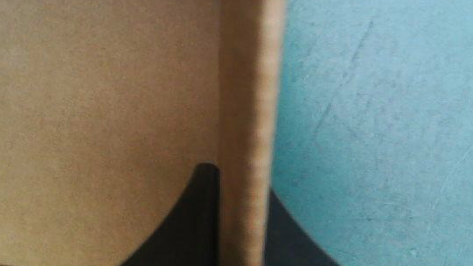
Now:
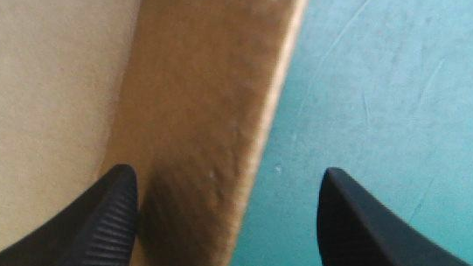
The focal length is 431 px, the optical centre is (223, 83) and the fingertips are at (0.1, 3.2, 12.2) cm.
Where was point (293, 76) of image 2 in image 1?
[428, 177]
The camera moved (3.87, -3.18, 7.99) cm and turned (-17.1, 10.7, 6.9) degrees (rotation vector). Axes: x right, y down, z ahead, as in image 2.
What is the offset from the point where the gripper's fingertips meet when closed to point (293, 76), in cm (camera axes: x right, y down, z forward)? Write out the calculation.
Same point in image 1: (428, 177)
Lens distortion: small
Without the rotation = (428, 177) rotated by (17.1, -10.7, -6.9) degrees = (336, 26)
Parallax in y = 26 − 76 = -50 px
Pixels from centre = 26 − 83 = -57 px
Depth = (focal length × move down − pixels from centre × move ahead) ÷ parallax = (431 × (-3.18) − (-57) × 7.99) ÷ (-50) = (-1370.58 − (-455.43)) ÷ (-50) = -915.15 ÷ (-50) = 18.3 cm
Right of the camera = (x − centre x) × depth ÷ focal length = (293 − 223) × 18.3 ÷ 431 = 3.0 cm
Down from the camera = (y − centre y) × depth ÷ focal length = (76 − 83) × 18.3 ÷ 431 = -0.3 cm
Offset = (right, down, depth) − fingertips = (3.0, -0.3, 18.3) − (0.1, 3.2, 12.2) = (2.9, -3.5, 6.1) cm
Between the fingers? no
